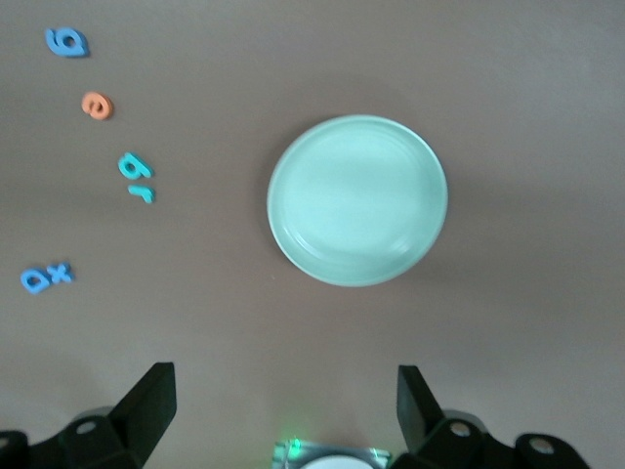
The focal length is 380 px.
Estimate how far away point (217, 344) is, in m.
0.526
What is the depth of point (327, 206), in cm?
44.0
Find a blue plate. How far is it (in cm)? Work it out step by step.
Location: (356, 197)
Edge pixels: (268, 200), (446, 200)
Size in the image = 446 − 268 = 178 px
Actual size ≈ 19.8 cm
Distance from the camera = focal length × actual size / size in the image = 380 × 19.8 / 178 = 42.3 cm
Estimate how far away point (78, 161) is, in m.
0.418
